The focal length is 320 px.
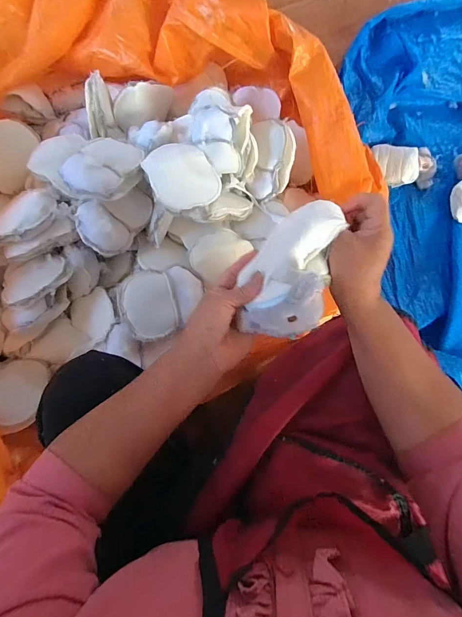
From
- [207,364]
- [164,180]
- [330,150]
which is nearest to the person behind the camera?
[207,364]

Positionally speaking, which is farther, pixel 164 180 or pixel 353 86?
pixel 353 86

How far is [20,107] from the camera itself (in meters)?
0.742

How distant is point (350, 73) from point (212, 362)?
3.598 ft

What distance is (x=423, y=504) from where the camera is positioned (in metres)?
0.353

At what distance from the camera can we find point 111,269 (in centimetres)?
72.7

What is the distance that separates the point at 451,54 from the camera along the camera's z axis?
993 mm

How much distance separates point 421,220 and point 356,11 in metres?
0.819

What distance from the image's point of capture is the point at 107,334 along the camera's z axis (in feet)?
2.102

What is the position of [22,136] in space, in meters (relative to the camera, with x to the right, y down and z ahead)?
(-0.502, -0.415, 0.700)

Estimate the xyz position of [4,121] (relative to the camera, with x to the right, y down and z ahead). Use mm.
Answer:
(-524, -431, 666)

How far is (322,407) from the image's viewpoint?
42.0 centimetres

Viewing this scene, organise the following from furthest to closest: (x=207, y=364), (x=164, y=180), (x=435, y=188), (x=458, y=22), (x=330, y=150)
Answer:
(x=458, y=22), (x=435, y=188), (x=330, y=150), (x=164, y=180), (x=207, y=364)

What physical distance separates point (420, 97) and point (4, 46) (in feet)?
3.857

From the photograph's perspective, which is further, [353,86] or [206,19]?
[353,86]

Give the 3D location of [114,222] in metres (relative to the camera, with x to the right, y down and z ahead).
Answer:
(-0.239, -0.179, 0.624)

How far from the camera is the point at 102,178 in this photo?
1.902 feet

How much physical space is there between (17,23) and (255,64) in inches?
23.58

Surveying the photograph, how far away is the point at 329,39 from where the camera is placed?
1.087 metres

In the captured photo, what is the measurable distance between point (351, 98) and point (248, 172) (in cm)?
53.0

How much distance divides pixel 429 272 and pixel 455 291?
0.234ft

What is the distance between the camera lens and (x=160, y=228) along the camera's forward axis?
0.677 meters

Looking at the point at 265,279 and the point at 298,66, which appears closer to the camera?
the point at 265,279
